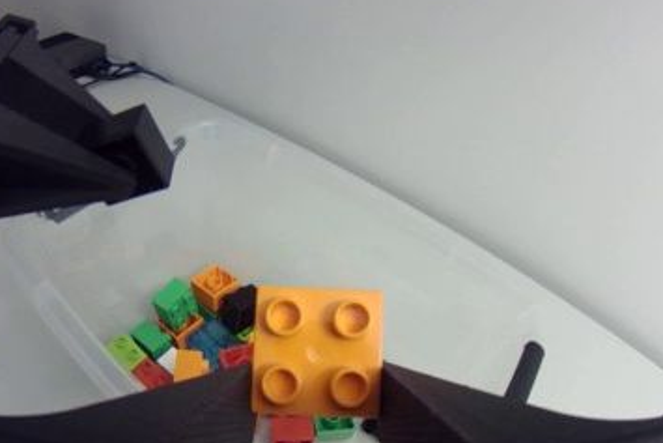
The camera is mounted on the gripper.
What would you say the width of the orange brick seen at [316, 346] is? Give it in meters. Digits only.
0.029
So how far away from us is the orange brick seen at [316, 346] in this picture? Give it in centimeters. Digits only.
9.3
